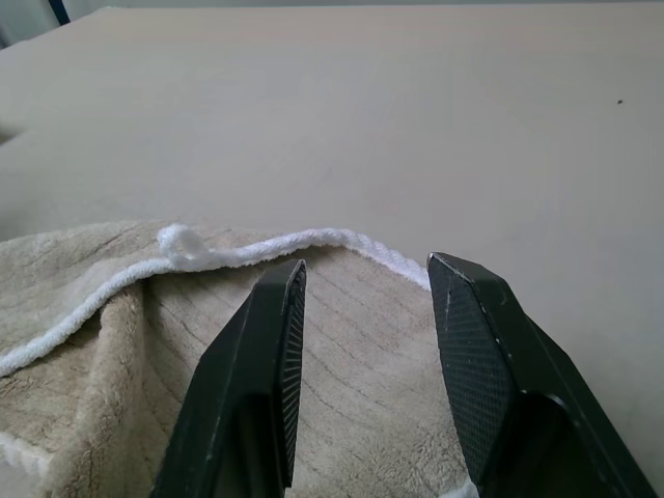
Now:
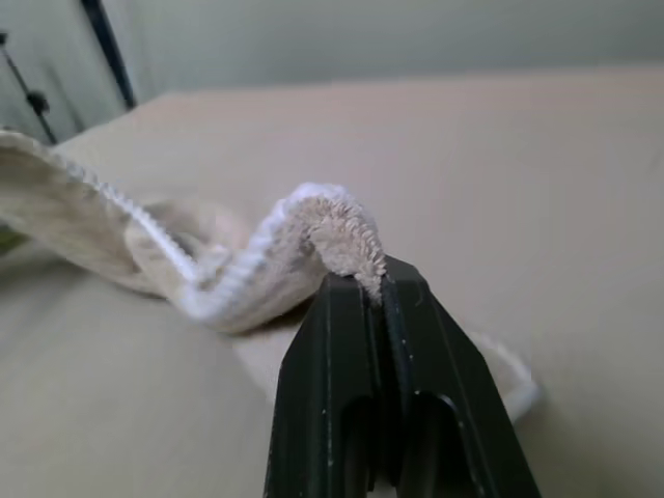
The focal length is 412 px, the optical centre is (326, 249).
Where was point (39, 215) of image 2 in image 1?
out of view
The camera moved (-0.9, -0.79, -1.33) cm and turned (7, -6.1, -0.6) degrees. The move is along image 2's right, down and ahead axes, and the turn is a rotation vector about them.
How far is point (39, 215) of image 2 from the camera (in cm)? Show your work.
Match in image 1: out of view, so can't triangulate
Estimated depth ≈ 24.8 cm
